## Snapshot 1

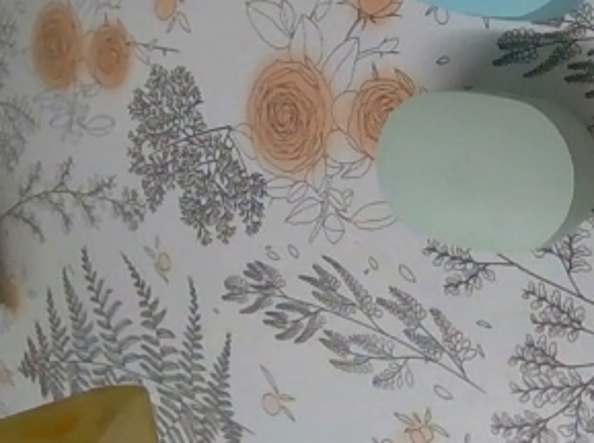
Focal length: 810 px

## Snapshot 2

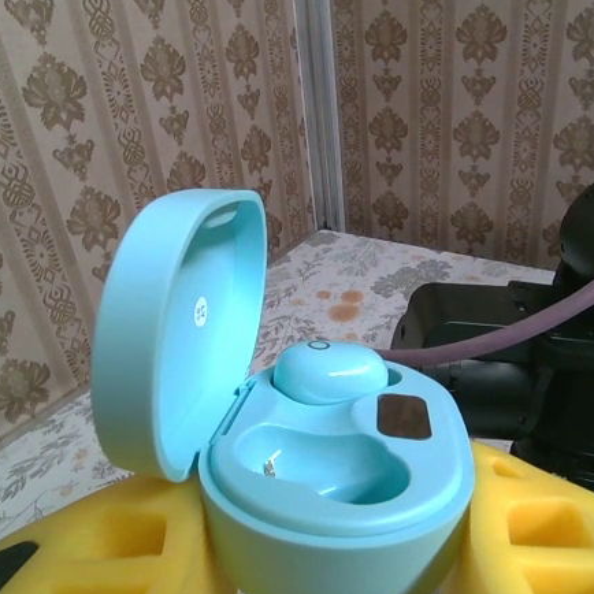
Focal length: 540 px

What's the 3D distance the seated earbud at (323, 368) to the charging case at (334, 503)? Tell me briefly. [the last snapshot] Estimated: 3.1 cm.
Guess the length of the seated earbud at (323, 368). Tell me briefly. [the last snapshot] Maybe 2.1 cm.
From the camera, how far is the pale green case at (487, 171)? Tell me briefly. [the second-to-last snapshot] Roughly 20.2 cm.
